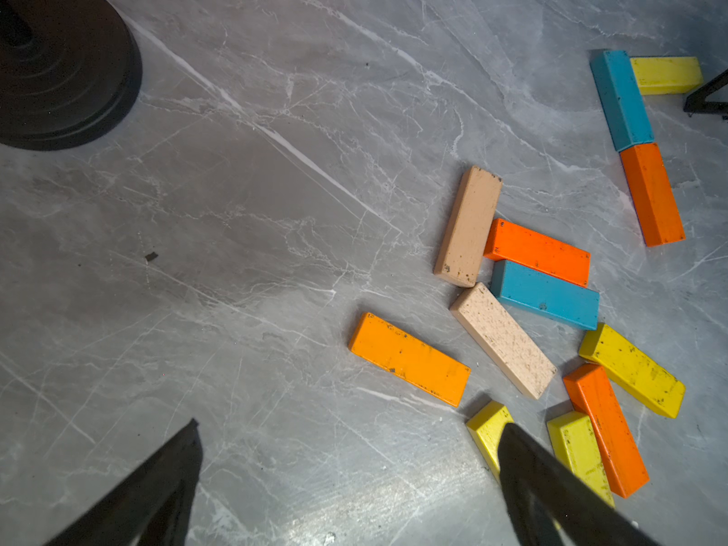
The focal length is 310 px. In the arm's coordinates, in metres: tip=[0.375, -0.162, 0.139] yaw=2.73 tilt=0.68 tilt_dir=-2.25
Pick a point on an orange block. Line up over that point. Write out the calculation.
Orange block: at (588, 385)
Spot straight below the gripper: (317, 379)
Offset right in the image ≈ 0.210 m
Offset up in the image ≈ -0.010 m
Image right, in the arm's axes = (cos(yaw), sin(yaw)) = (cos(2.73), sin(2.73)) = (-0.916, 0.400)
Image up, in the arm's axes = (-sin(yaw), cos(yaw)) = (-0.400, -0.916)
Move = offset right × image right + offset up × image up = 0.210 × (-0.916, 0.400) + (-0.010) × (-0.400, -0.916) = (-0.188, 0.093) m
New position = tip + move = (0.375, -0.162) + (-0.188, 0.093) = (0.187, -0.069) m
Distance to move = √((-0.188)² + 0.093²) = 0.210 m
Lined up already (within 0.02 m)? 0.210 ≥ 0.02, so no
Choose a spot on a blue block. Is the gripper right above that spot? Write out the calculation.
Blue block: at (630, 128)
Spot straight below the gripper: (317, 379)
Offset right in the image ≈ 0.286 m
Offset up in the image ≈ 0.202 m
Image right, in the arm's axes = (cos(yaw), sin(yaw)) = (cos(2.73), sin(2.73)) = (-0.916, 0.400)
Image up, in the arm's axes = (-sin(yaw), cos(yaw)) = (-0.400, -0.916)
Move = offset right × image right + offset up × image up = 0.286 × (-0.916, 0.400) + 0.202 × (-0.400, -0.916) = (-0.343, -0.071) m
New position = tip + move = (0.375, -0.162) + (-0.343, -0.071) = (0.032, -0.233) m
Distance to move = √((-0.343)² + (-0.071)²) = 0.350 m
Lined up (within 0.02 m)? 0.350 ≥ 0.02, so no
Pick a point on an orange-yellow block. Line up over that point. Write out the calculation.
Orange-yellow block: at (381, 344)
Spot straight below the gripper: (317, 379)
Offset right in the image ≈ 0.043 m
Offset up in the image ≈ 0.022 m
Image right, in the arm's axes = (cos(yaw), sin(yaw)) = (cos(2.73), sin(2.73)) = (-0.916, 0.400)
Image up, in the arm's axes = (-sin(yaw), cos(yaw)) = (-0.400, -0.916)
Move = offset right × image right + offset up × image up = 0.043 × (-0.916, 0.400) + 0.022 × (-0.400, -0.916) = (-0.048, -0.003) m
New position = tip + move = (0.375, -0.162) + (-0.048, -0.003) = (0.327, -0.165) m
Distance to move = √((-0.048)² + (-0.003)²) = 0.048 m
Lined up already (within 0.02 m)? 0.048 ≥ 0.02, so no
